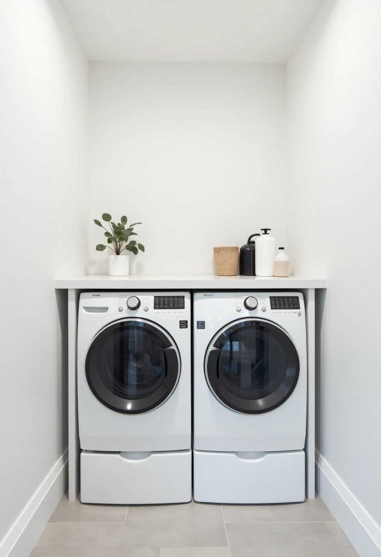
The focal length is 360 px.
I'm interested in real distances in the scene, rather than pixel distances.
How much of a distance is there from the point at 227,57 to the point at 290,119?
1.90 feet

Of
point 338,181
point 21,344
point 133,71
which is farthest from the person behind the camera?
point 133,71

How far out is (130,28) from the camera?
6.75 feet

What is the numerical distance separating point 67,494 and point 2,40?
78.8 inches

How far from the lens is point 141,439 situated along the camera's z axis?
1.72m

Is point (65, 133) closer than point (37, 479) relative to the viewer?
No

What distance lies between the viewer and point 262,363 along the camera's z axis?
1.72 metres

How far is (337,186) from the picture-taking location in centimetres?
167

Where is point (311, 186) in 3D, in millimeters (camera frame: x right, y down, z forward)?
(674, -513, 2002)

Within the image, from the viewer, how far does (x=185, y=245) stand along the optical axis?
2473mm

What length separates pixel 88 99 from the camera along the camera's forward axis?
2424 millimetres

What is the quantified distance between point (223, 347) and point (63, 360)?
0.85m

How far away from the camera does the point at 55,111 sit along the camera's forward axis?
1.78 m

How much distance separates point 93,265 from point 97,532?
5.00ft

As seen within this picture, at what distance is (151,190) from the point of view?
8.06ft

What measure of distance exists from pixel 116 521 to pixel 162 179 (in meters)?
1.97

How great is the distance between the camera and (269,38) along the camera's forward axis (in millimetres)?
2172

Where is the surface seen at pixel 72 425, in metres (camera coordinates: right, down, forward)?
(-0.58, 0.72, 1.76)

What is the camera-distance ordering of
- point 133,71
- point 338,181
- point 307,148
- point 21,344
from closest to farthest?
1. point 21,344
2. point 338,181
3. point 307,148
4. point 133,71

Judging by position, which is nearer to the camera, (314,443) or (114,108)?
(314,443)

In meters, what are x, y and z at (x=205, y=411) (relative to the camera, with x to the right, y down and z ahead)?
(0.07, 0.64, 1.73)

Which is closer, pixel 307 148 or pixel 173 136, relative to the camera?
pixel 307 148

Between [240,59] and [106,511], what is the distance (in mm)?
2754
